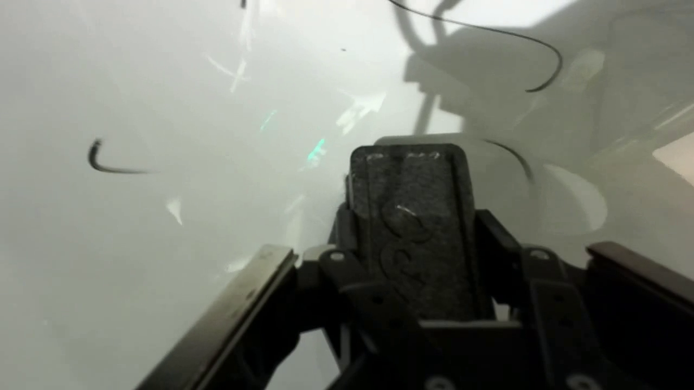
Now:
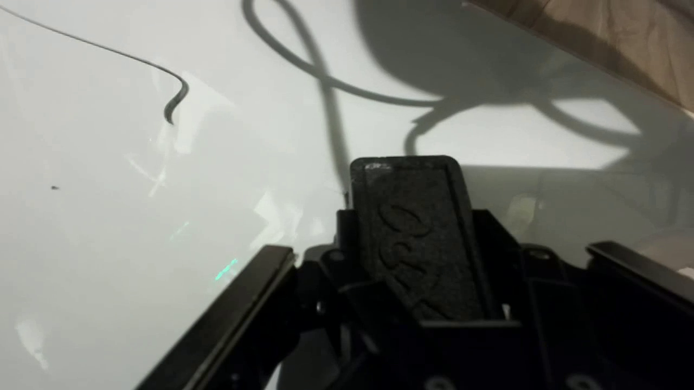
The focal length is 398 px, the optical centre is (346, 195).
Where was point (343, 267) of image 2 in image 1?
on the gripper
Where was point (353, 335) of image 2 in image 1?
on the gripper
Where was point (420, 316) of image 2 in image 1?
on the gripper
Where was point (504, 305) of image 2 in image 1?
on the gripper
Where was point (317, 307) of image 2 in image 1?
on the gripper
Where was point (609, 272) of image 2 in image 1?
on the gripper
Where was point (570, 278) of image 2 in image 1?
on the gripper
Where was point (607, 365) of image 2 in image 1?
on the gripper
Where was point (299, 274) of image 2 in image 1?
on the gripper
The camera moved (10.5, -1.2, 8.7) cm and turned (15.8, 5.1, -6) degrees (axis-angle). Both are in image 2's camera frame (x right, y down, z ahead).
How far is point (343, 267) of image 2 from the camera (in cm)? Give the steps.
Same point in image 1: it moves with the camera, so can't triangulate
Depth by eye ≈ 11.8 cm
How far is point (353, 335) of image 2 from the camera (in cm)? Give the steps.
Same point in image 1: it moves with the camera, so can't triangulate
Depth by eye ≈ 10.1 cm
